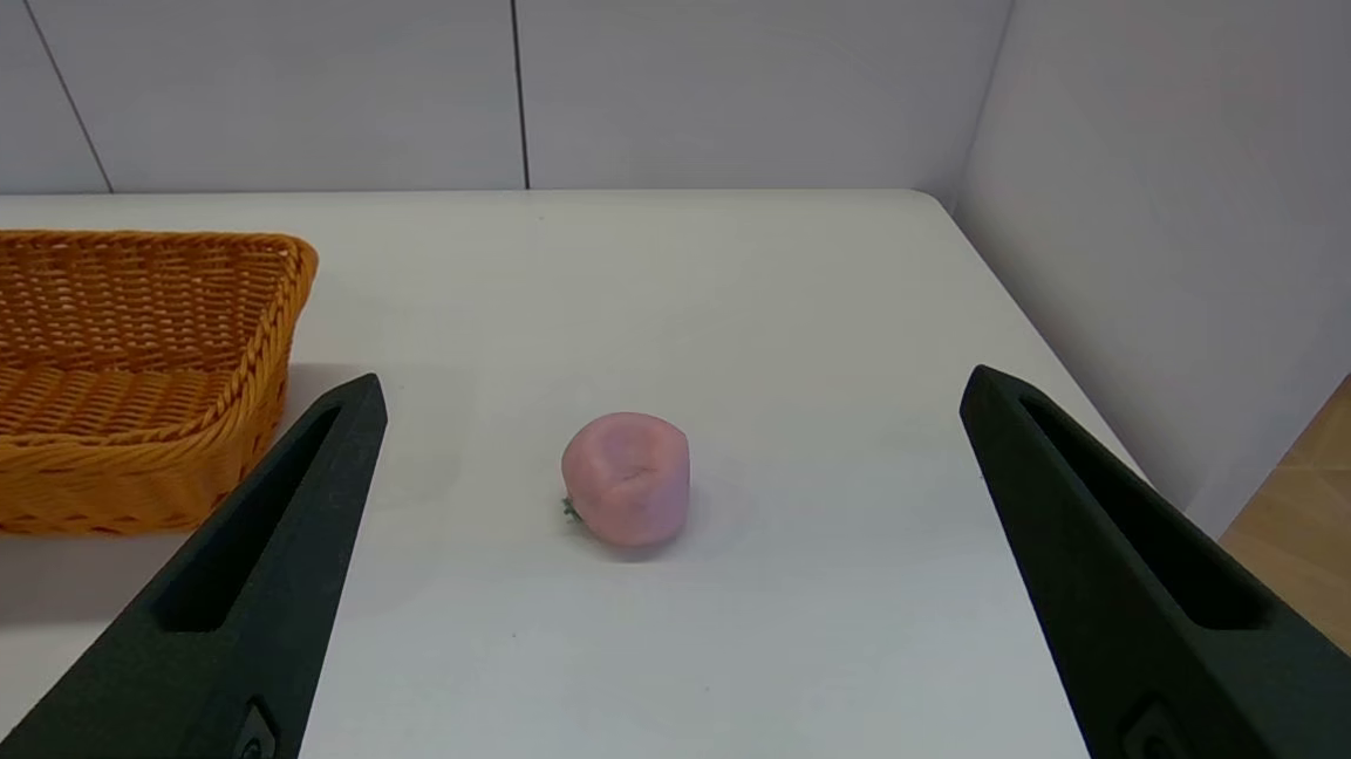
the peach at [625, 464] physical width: 58 mm
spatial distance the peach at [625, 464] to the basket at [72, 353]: 374 mm
